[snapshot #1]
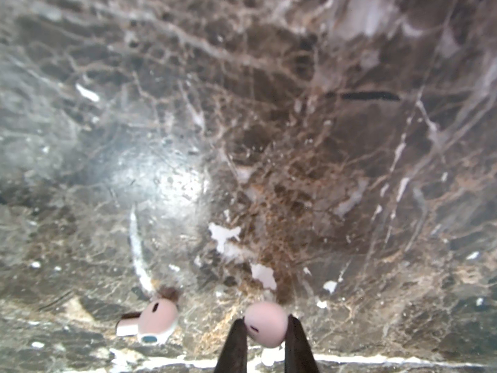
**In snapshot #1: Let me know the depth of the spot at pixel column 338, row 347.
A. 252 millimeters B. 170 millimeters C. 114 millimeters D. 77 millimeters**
C

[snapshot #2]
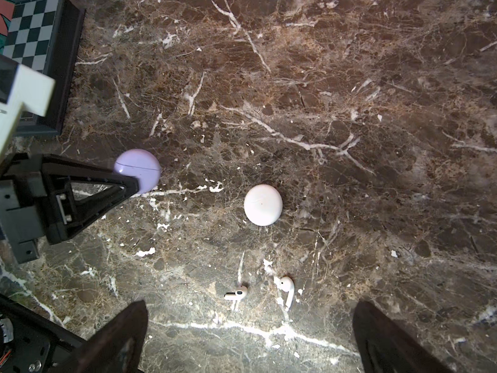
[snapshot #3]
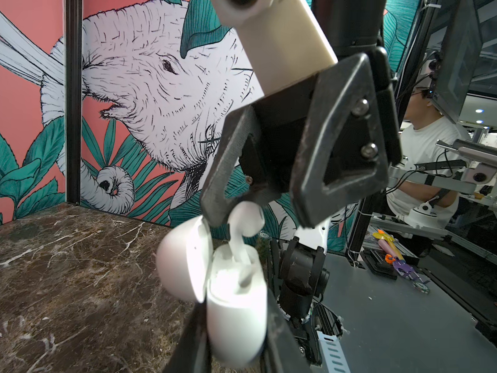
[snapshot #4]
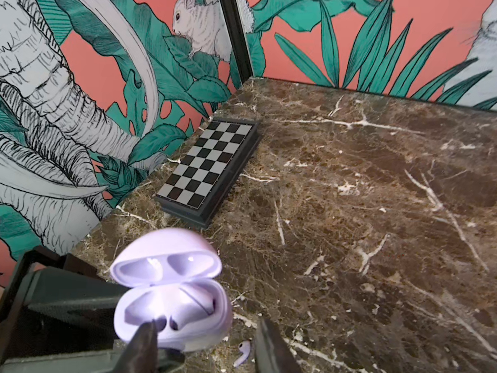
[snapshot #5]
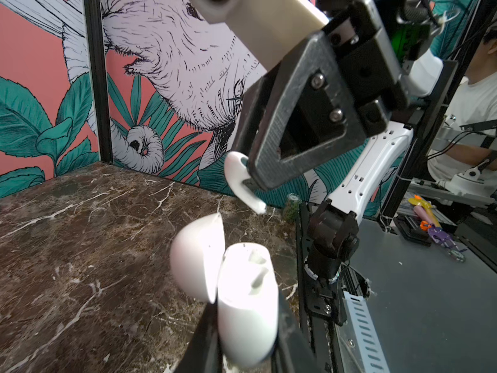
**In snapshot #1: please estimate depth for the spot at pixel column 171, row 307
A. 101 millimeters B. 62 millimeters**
A

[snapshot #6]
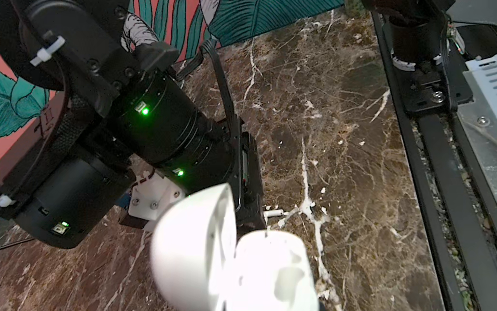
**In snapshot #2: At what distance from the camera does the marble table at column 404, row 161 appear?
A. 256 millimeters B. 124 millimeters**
A

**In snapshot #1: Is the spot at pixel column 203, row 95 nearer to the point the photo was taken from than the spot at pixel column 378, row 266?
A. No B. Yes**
B

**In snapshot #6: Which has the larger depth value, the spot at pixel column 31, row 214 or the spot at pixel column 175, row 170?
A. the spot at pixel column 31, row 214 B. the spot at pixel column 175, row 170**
B

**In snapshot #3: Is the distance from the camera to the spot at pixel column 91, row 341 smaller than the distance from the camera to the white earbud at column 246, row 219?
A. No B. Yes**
A

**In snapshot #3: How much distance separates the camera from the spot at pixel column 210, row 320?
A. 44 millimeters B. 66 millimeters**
B

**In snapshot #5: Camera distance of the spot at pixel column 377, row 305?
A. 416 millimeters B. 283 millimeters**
A

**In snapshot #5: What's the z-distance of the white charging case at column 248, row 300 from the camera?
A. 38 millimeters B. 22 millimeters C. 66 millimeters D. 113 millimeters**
C

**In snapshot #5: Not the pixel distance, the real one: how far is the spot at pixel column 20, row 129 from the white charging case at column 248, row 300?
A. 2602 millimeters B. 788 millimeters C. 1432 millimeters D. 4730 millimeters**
B

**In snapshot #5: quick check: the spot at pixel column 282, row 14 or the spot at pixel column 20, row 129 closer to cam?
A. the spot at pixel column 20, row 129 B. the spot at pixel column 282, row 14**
B

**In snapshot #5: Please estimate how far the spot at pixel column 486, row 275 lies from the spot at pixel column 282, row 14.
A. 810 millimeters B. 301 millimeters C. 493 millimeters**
A

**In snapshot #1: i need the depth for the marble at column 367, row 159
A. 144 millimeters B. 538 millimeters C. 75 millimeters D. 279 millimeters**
C

